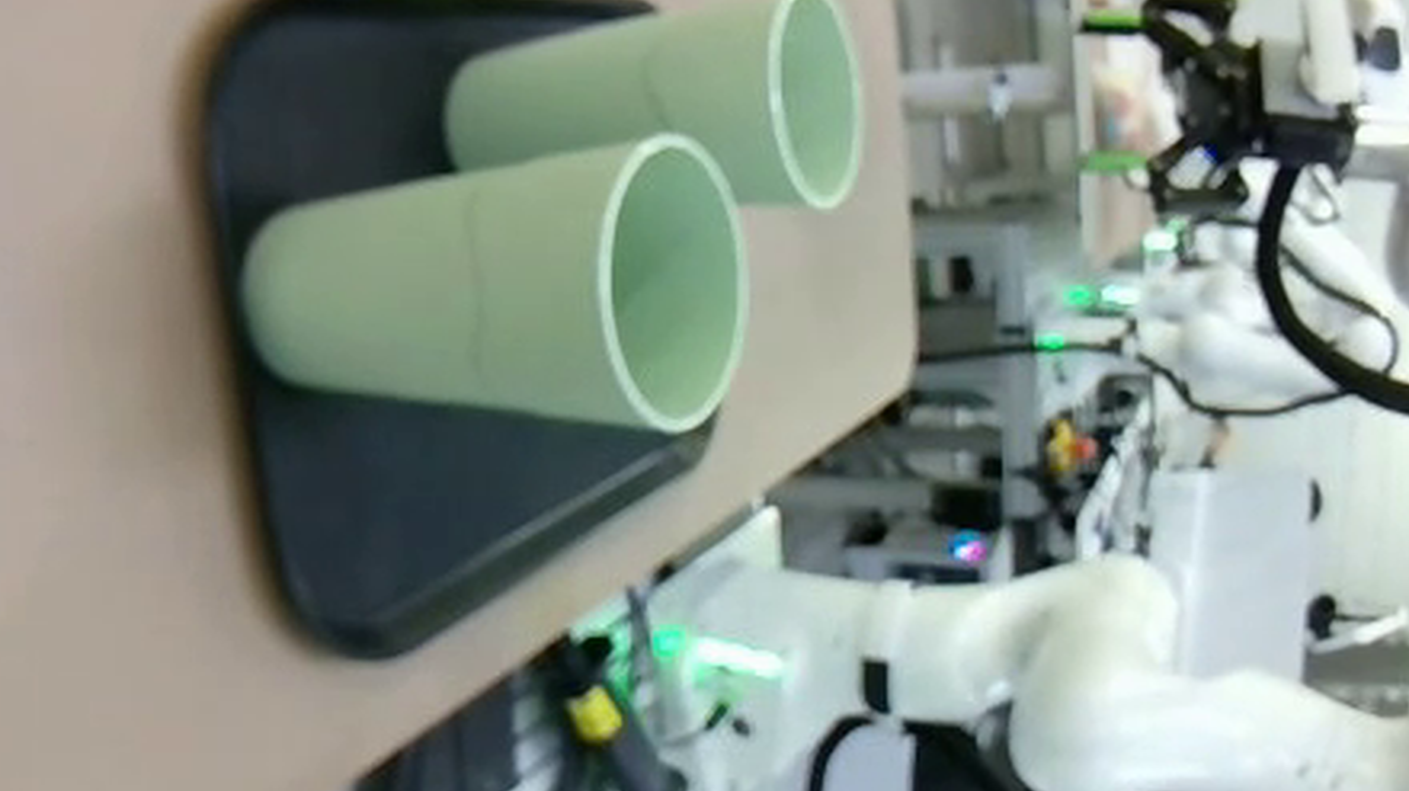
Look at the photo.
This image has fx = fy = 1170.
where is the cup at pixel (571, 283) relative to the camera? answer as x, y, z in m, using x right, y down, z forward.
(-0.036, -0.042, 0.306)
